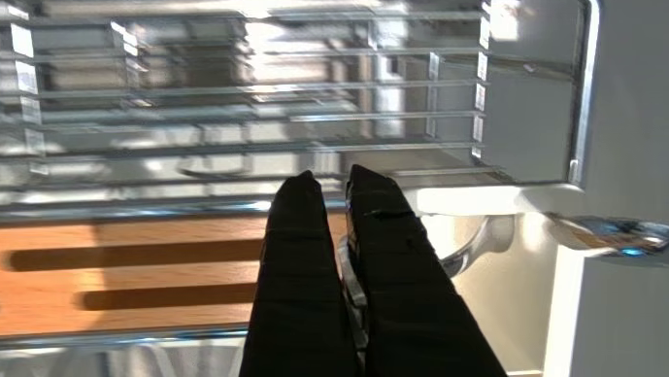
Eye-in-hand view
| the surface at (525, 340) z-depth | 0.235 meters. |
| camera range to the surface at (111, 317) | 0.224 meters. |
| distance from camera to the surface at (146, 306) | 0.224 meters. |
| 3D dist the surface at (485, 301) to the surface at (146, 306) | 0.131 meters. |
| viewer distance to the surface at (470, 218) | 0.236 meters. |
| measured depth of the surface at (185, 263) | 0.222 meters. |
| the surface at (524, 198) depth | 0.230 meters. |
